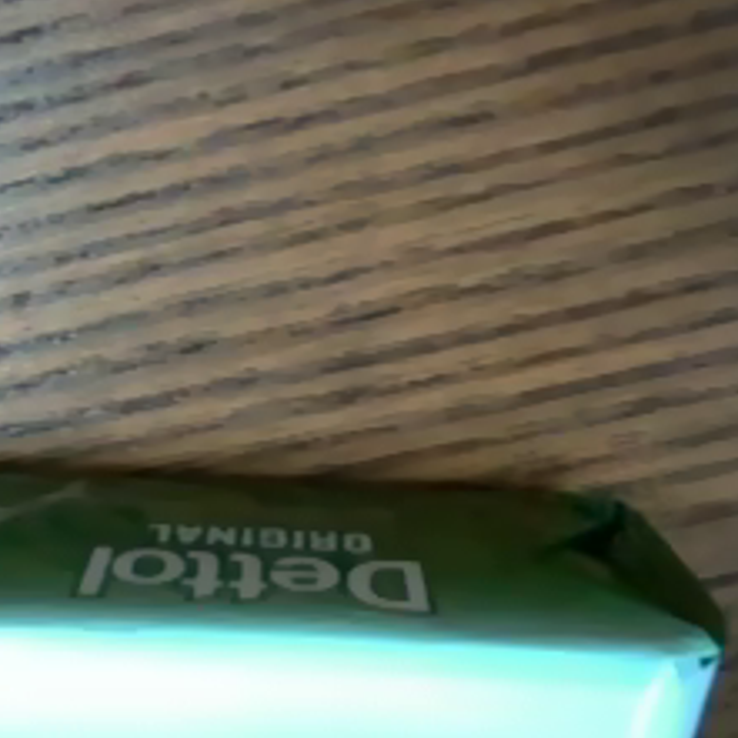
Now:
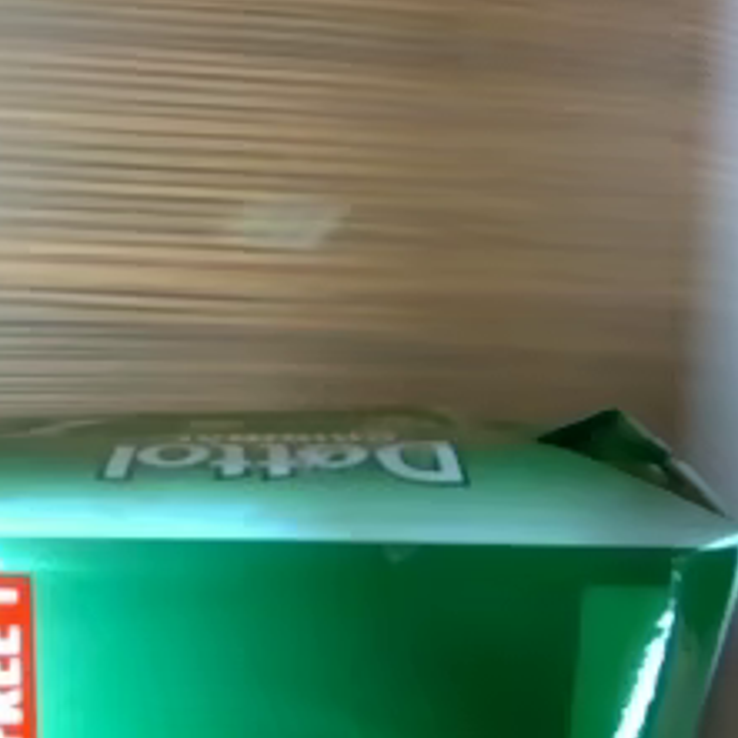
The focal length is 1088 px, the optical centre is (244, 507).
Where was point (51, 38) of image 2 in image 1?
[256, 57]
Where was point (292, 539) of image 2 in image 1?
moved
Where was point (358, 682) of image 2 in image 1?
moved
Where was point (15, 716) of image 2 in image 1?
moved
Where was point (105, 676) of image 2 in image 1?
moved
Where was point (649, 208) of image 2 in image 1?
out of view
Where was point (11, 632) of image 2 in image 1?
moved
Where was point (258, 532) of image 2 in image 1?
moved
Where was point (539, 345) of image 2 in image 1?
out of view
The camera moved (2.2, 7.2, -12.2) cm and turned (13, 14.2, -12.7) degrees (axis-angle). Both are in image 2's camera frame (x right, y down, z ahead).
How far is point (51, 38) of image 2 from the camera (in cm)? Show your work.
Same point in image 1: (256, 57)
Lens distortion: small
Corrected for the turn = (256, 57) rotated by (-13, -14.2, 12.7) degrees = (60, 303)
Parallax in y = 303 - 38 = 265 px
Pixels from centre = 303 - 507 = -204 px
Depth = (focal length × move down - pixels from centre × move ahead) / parallax = (1088 × 7.2 - (-204) × (-12.2)) / 265 = (7833.6 - 2488.8) / 265 = 5344.8 / 265 = 20.2 cm
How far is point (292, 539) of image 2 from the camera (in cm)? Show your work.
Same point in image 1: it moved, so can't triangulate
Depth ≈ 5.7 cm
